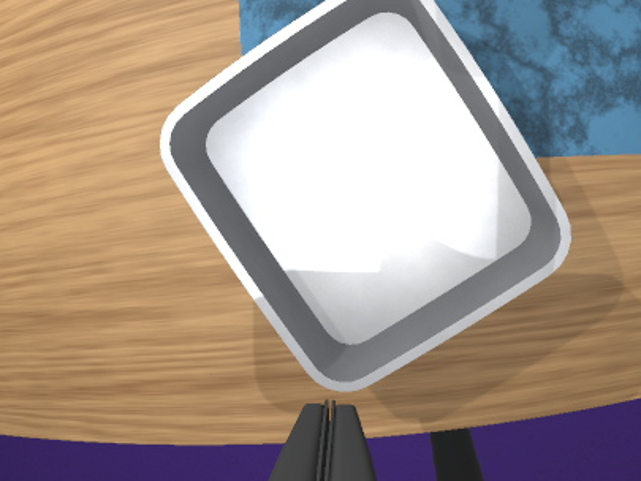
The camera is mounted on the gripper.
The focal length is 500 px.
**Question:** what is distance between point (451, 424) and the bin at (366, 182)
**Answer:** about 192 mm

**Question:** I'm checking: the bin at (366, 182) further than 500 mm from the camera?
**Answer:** no

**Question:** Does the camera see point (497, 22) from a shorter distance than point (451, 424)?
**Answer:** yes

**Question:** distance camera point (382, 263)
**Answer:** about 333 mm

